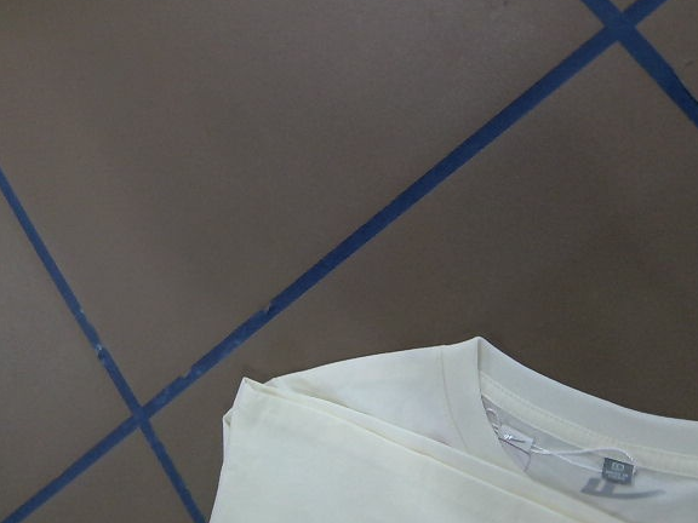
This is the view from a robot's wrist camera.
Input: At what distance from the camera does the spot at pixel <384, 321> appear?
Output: Approx. 33.8 centimeters
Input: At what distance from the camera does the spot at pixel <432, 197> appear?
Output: Approx. 32.8 centimeters
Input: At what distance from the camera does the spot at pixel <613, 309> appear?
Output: Approx. 29.6 centimeters
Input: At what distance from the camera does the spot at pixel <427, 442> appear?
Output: Approx. 32.9 centimeters
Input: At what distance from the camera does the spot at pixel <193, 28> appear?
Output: Approx. 38.5 centimeters
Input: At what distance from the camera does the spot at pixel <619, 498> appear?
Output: Approx. 29.6 centimeters
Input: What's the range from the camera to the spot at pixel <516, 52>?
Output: Approx. 31.0 centimeters
